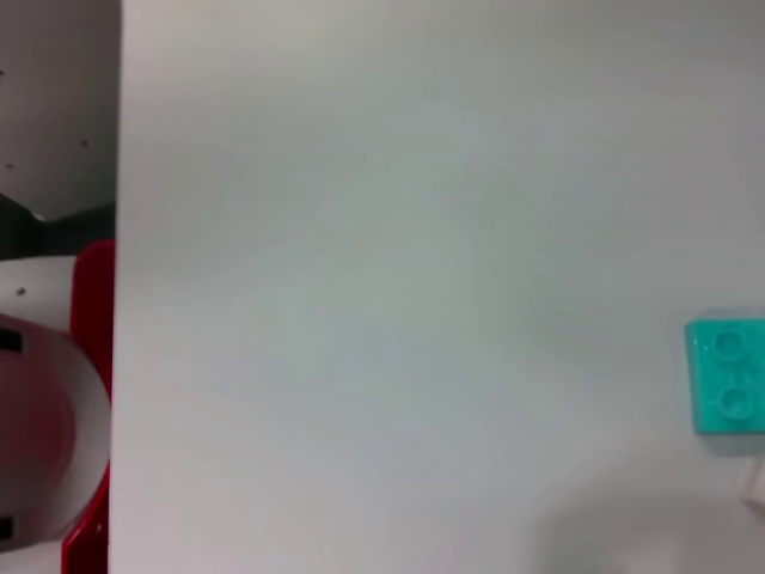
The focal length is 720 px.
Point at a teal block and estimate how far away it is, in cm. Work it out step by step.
Pixel: (726, 374)
Edges: (724, 318), (724, 435)
Apparent span = 435 - 318 = 117 px
True span ≈ 3.2 cm
Depth = focal length * true span / apparent span = 720 * 3.2 / 117 = 19.7 cm
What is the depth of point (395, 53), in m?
0.25
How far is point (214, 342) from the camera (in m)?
0.23
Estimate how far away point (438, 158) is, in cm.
23.6
